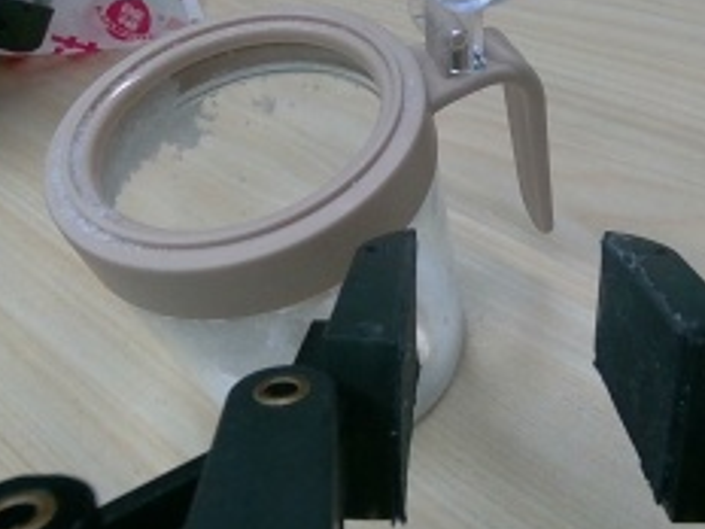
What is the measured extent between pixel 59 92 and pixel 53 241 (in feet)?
0.322

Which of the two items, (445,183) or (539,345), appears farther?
(445,183)

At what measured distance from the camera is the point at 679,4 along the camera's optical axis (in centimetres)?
27.7

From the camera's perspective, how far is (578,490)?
0.166m

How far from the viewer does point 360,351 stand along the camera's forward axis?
2.85 inches

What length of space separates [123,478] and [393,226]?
0.404 feet

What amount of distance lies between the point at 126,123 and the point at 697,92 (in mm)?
208

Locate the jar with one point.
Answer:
(250, 199)

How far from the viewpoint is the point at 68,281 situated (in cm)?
25.3

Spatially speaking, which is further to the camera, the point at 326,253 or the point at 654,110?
the point at 654,110

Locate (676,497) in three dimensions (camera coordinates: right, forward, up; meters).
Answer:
(0.039, 0.075, -0.028)

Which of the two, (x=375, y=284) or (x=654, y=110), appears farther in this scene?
(x=654, y=110)

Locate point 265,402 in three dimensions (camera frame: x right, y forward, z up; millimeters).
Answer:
(-8, 69, -14)

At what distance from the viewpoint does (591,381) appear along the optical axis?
183 millimetres

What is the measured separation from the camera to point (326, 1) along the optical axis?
333mm

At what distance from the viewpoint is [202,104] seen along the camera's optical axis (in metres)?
0.167

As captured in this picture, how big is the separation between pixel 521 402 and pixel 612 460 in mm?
29

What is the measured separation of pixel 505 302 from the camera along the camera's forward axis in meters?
0.205
